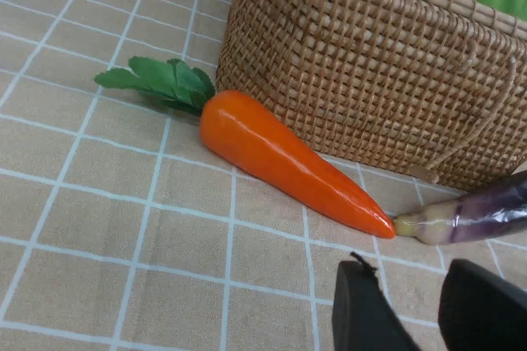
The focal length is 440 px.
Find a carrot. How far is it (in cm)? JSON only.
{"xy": [244, 134], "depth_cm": 27.0}
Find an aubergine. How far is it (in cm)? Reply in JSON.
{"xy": [494, 212], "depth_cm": 29.2}
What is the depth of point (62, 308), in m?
0.194
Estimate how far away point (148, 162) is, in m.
0.273
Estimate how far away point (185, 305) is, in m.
0.215
